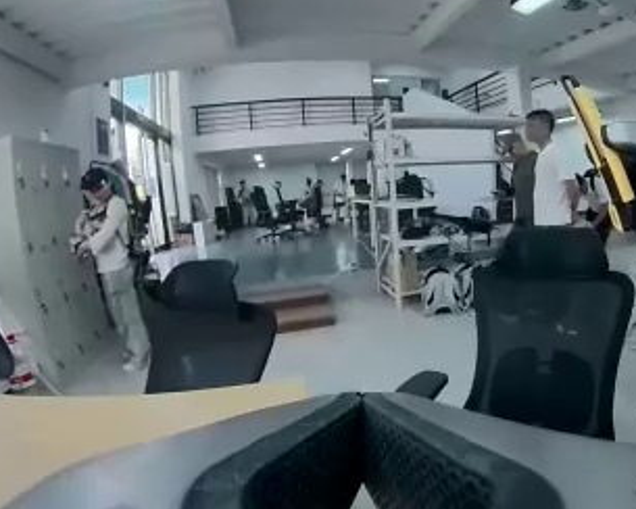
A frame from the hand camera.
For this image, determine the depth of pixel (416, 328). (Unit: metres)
2.615m

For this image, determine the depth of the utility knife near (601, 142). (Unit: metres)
0.201m

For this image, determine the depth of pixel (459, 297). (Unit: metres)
2.723m

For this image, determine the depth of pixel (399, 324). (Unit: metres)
2.728m

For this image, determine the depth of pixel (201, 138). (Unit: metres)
4.914m

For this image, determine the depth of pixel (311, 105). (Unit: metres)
4.805m

